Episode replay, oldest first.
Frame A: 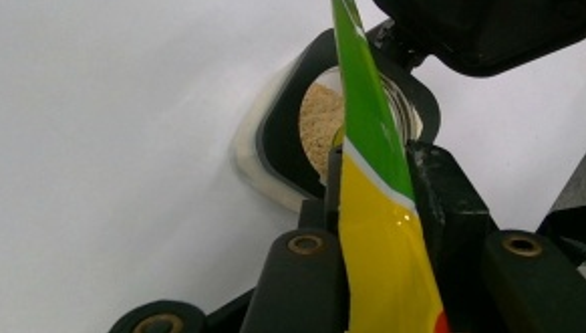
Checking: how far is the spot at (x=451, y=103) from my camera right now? Seen from the camera, the spot at (x=451, y=103) lies at a depth of 30.8 cm.
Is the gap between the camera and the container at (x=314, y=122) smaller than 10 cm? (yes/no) no
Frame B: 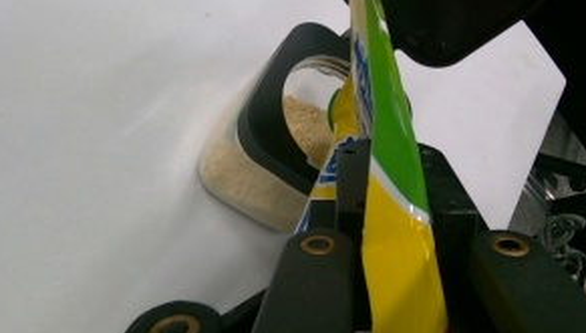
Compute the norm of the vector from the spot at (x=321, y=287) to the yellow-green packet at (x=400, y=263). Going straight from the spot at (x=321, y=287) to the yellow-green packet at (x=400, y=263) covers 1.5 cm.
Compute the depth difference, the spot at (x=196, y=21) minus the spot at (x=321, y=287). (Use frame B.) The range offset of the spot at (x=196, y=21) beyond the spot at (x=321, y=287) is 20.4 cm.
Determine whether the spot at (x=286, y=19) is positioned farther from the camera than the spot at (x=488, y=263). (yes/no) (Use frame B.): yes
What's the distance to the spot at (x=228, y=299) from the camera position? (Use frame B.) The spot at (x=228, y=299) is at a depth of 23.5 cm.
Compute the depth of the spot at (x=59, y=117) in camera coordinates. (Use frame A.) The scene depth at the spot at (x=59, y=117) is 23.2 cm.
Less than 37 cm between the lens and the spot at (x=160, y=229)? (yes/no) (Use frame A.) yes
